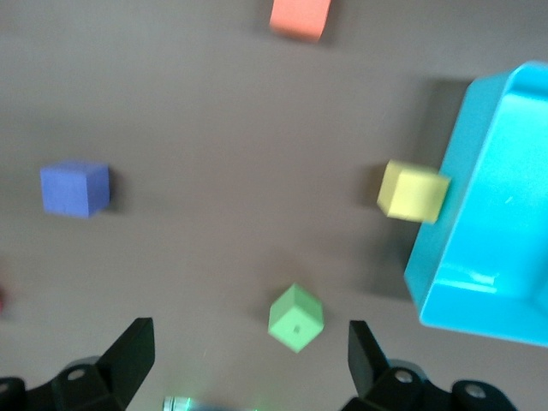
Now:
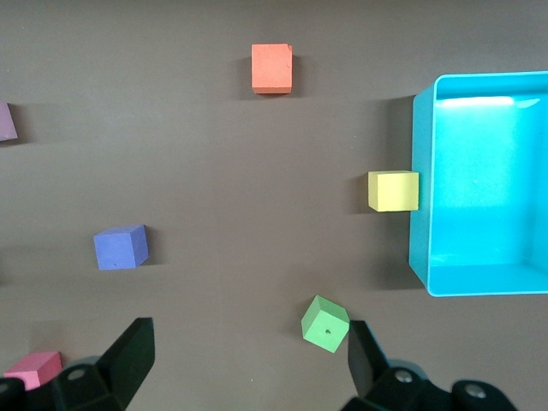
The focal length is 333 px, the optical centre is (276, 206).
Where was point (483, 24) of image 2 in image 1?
out of view
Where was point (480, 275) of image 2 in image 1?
[481, 306]
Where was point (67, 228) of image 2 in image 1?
[13, 149]
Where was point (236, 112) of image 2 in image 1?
[244, 49]
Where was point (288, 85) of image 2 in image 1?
[319, 28]
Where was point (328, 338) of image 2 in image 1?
[294, 338]
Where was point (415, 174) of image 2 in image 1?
[447, 178]
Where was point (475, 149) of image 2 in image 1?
[523, 163]
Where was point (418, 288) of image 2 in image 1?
[407, 300]
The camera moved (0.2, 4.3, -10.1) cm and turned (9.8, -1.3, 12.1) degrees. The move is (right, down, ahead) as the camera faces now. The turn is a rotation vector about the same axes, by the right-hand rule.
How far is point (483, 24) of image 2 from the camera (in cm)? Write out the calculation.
Match in image 1: out of view, so can't triangulate
Depth by eye ~ 52.6 cm
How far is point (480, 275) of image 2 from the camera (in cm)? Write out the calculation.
Match in image 1: (481, 306)
Lens distortion: small
Corrected for the turn = (481, 306) rotated by (-9.8, 1.3, -12.1) degrees = (528, 323)
Disparity in x = 528 - 480 = 48 px
Pixels from centre = 528 - 276 = 252 px
Depth = (focal length * move right - pixels from centre * move ahead) / disparity = (333 * 0.2 - 252 * (-10.1)) / 48 = (66.6 - (-2545.2)) / 48 = 2611.8 / 48 = 54.4 cm
